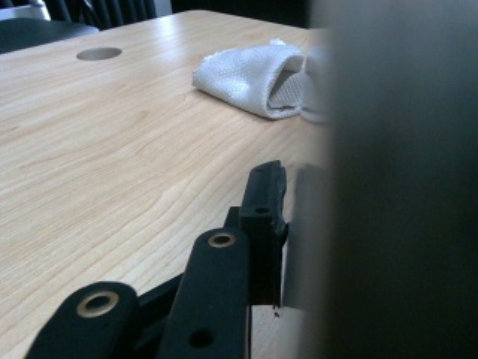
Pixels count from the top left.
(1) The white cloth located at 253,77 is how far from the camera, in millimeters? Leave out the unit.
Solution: 272
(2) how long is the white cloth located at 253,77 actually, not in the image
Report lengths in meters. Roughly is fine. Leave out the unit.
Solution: 0.10
